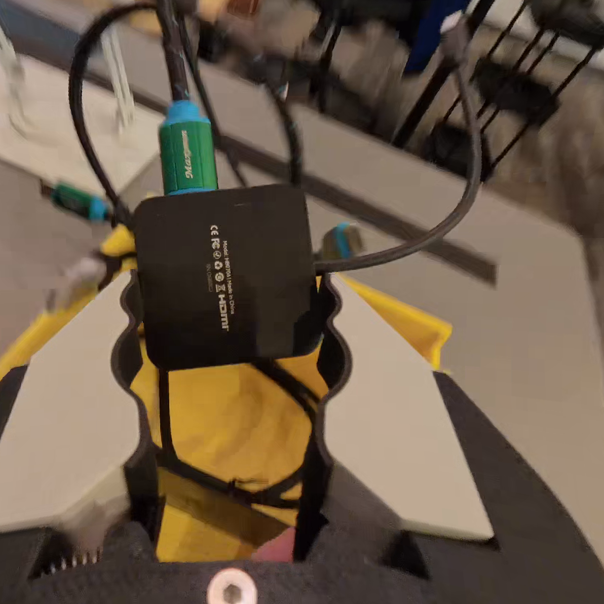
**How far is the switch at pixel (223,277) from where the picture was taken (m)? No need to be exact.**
0.14 m

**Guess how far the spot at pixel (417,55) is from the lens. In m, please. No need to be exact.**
1.86 m

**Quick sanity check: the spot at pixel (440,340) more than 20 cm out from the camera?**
yes

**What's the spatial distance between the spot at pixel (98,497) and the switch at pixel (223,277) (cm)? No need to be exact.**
9 cm

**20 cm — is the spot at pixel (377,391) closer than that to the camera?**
yes

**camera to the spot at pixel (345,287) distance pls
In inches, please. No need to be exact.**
5 in

